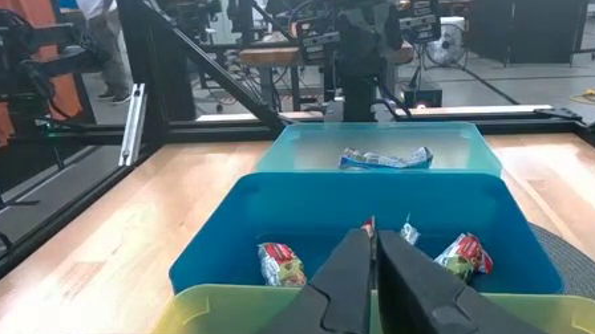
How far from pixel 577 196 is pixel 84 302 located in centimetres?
53.5

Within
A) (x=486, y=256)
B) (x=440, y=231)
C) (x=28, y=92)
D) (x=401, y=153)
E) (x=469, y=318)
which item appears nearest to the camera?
(x=469, y=318)

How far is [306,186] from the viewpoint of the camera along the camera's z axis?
44.0cm

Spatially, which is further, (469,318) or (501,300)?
(501,300)

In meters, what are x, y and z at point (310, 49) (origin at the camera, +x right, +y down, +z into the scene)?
(0.019, -0.158, 0.583)

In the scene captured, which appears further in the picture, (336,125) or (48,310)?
(336,125)

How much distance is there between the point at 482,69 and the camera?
531.6 centimetres

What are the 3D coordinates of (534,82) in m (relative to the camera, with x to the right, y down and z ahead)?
(2.595, -0.925, 4.482)

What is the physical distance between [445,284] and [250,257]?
14.43 inches

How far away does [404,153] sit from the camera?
599 millimetres

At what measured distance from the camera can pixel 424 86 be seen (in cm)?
284.4

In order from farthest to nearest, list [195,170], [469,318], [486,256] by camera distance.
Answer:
[195,170] > [486,256] > [469,318]

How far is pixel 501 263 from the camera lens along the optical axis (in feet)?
1.177

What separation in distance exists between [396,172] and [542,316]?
20.7cm

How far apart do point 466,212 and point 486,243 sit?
0.116 ft

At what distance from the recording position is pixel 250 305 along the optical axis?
0.267 metres

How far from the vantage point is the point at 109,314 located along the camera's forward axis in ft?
1.197

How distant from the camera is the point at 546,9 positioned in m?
4.918

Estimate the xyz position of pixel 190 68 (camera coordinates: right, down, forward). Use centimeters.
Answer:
(-19.1, -17.9, 80.3)

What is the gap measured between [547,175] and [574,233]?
152 mm

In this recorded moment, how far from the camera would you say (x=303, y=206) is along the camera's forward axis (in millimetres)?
448

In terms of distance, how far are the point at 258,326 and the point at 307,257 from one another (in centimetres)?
15.3

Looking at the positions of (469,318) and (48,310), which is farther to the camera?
(48,310)
